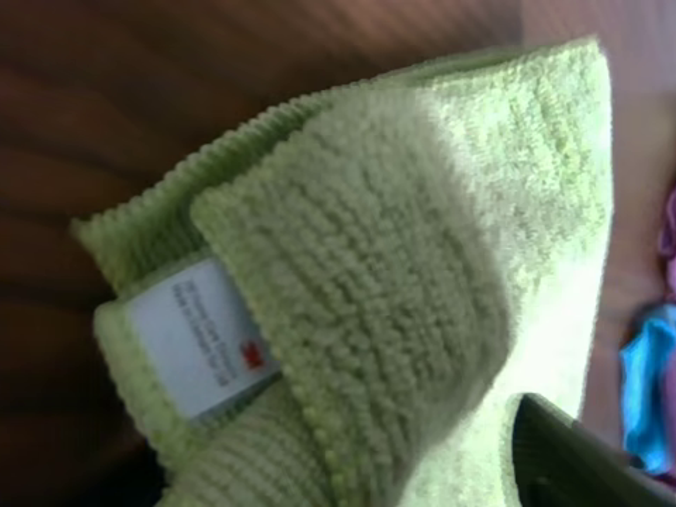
Input: How far apart, point to point, are the green cloth at [413, 241] and pixel [633, 233]? Answer in a sentence.
Output: As the crow flies, the green cloth at [413, 241] to pixel [633, 233] is 32.8 cm.
Input: Tell me which of pixel [633, 233] and the green cloth at [413, 241] is more distant from the lens. Answer in a sentence.
Output: Of the pair pixel [633, 233] and the green cloth at [413, 241], the one farther out is pixel [633, 233].
Input: Please determine whether pixel [192, 130] is closer to the camera than pixel [257, 207].
Output: no
Input: Distance from camera to pixel [99, 30]: does it exceed 4 cm?
Output: yes
Input: Pixel [99, 30] from pixel [383, 413], distance? Tell me briefly.
Output: Between pixel [99, 30] and pixel [383, 413], the distance is 7.2 cm.
Input: distance pixel [192, 130] and pixel [20, 64]
Answer in a sentence.
Output: A straight line from pixel [192, 130] to pixel [20, 64] would be 2.6 cm long.
Input: Camera-to-pixel [383, 413] range? Tell me briefly.
Output: The picture puts pixel [383, 413] at a depth of 6.4 cm.
Input: What's the length of the vector from pixel [257, 207] to pixel [347, 372]? Answer in a sentence.
Output: The direct distance between pixel [257, 207] and pixel [347, 372] works out to 2.6 cm.
